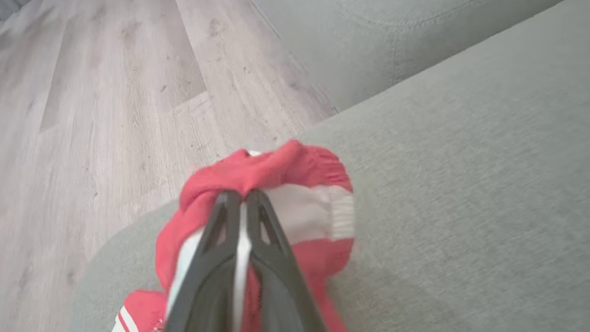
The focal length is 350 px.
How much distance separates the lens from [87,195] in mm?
969

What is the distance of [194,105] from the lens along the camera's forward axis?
1.08m

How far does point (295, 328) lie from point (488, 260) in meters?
0.21

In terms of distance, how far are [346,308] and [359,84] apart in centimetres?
40.3

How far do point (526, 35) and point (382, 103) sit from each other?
14.7cm

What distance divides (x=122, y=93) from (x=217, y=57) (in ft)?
1.36

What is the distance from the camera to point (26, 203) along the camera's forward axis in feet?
3.39

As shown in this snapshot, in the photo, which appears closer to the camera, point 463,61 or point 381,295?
point 381,295

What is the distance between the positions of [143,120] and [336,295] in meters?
1.05

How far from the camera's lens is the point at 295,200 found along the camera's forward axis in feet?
0.42

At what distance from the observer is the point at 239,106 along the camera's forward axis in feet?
3.35

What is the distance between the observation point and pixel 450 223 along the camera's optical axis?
9.92 inches

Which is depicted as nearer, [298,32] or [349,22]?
[349,22]

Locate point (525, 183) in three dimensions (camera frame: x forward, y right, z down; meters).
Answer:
(0.255, 0.155, 0.012)

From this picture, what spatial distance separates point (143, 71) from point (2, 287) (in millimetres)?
901

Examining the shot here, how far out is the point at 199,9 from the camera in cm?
149.6

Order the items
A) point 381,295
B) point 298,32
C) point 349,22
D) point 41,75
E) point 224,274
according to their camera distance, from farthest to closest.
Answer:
1. point 41,75
2. point 298,32
3. point 349,22
4. point 381,295
5. point 224,274

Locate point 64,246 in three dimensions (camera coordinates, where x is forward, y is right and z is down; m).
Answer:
(0.874, -0.646, 0.228)

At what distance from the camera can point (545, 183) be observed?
0.25m

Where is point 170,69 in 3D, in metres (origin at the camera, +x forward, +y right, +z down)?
(1.261, -0.474, -0.368)

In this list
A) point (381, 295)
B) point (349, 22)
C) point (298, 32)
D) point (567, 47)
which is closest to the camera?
point (381, 295)

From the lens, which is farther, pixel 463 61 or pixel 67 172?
pixel 67 172

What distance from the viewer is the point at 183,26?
1.44 meters
